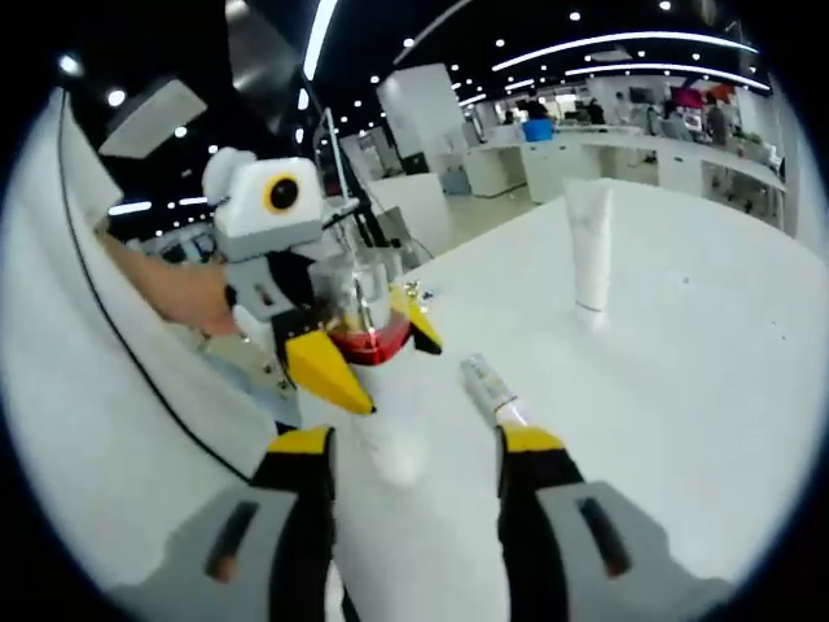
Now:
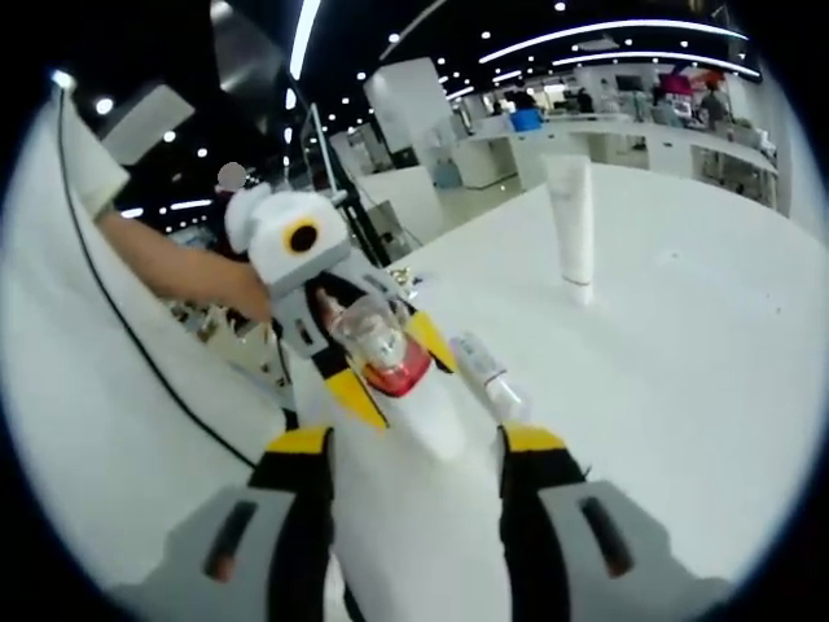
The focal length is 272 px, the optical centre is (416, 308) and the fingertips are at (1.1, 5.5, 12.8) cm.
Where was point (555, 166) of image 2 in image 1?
[575, 191]
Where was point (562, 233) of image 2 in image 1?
[579, 260]
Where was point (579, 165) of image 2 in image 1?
[601, 192]
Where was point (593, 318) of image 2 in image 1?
[604, 343]
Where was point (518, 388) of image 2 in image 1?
[528, 414]
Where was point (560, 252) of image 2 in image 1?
[575, 277]
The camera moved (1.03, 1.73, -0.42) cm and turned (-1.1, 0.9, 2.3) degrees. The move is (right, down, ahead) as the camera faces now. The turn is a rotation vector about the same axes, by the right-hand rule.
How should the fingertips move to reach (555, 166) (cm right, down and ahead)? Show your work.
In image 1: (575, 191)
Lens distortion: too large to triangulate
Depth by eye ≈ 23.0 cm
Right of the camera ≈ 14.5 cm
Down from the camera ≈ -14.9 cm
From the fingertips = (right, down, depth) − fingertips = (14.5, -14.9, 23.0) − (1.1, 5.5, 12.8) = (13.4, -20.4, 10.2) cm
Between the fingers? no
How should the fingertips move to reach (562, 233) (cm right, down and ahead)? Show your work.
In image 1: (579, 260)
Lens distortion: too large to triangulate
Depth by eye ≈ 27.3 cm
Right of the camera ≈ 16.9 cm
Down from the camera ≈ -8.6 cm
From the fingertips = (right, down, depth) − fingertips = (16.9, -8.6, 27.3) − (1.1, 5.5, 12.8) = (15.8, -14.1, 14.5) cm
Between the fingers? no
